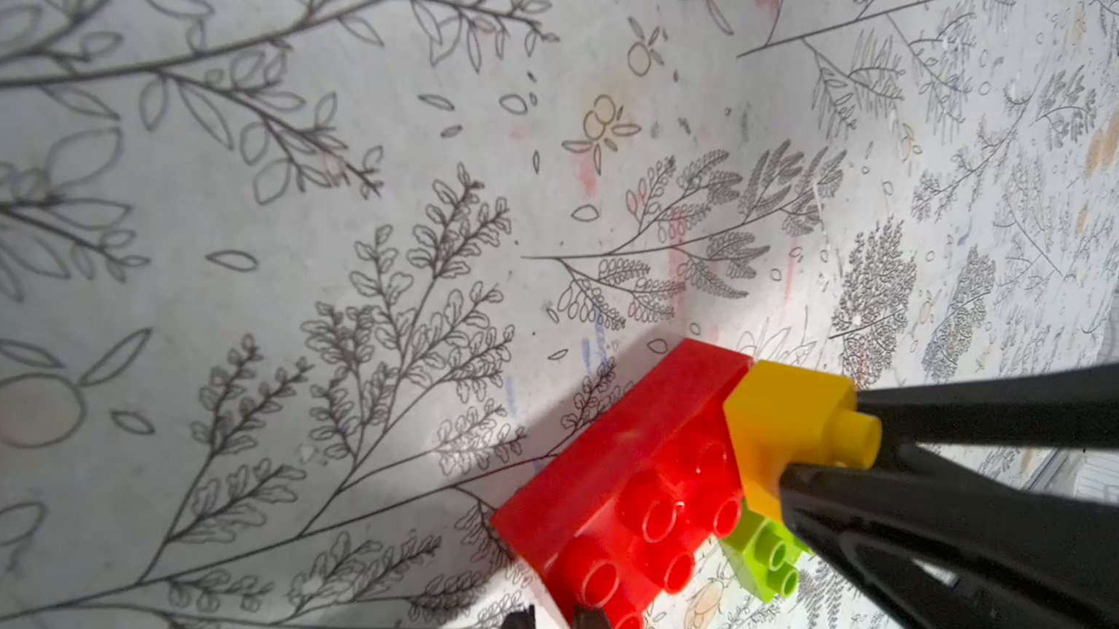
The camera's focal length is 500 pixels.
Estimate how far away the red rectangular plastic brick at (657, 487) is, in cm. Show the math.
Real span ≈ 3.3 cm
Edge pixels: (597, 421), (705, 540)
Apparent span = sqrt((705 - 597)^2 + (540 - 421)^2) = 161 px
Distance from the camera = focal length * real span / apparent span = 500 * 3.3 / 161 = 10.2 cm
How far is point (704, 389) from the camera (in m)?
0.11
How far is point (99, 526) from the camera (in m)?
0.07
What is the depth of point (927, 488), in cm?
7.7
